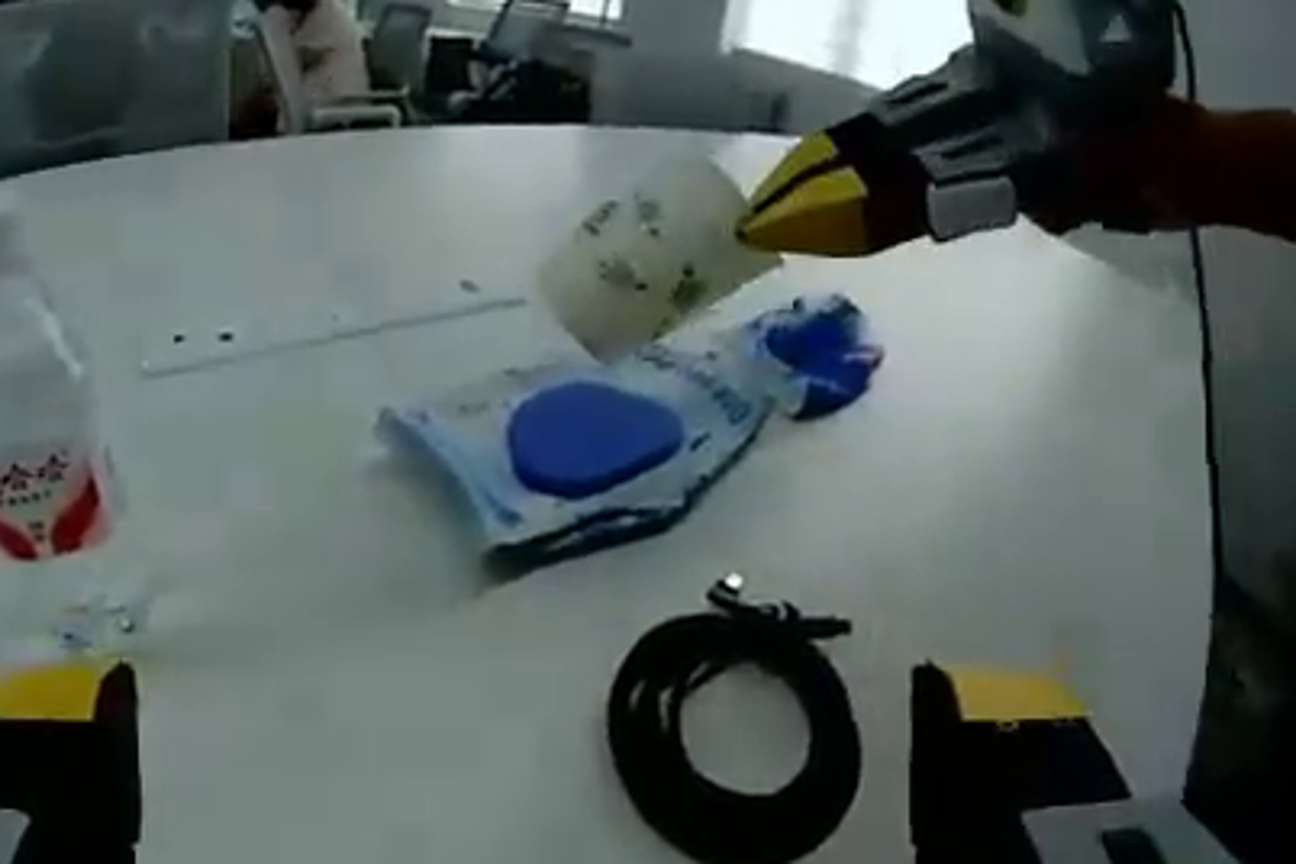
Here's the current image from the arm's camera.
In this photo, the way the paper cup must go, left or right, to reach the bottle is left.
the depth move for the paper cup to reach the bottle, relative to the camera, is closer
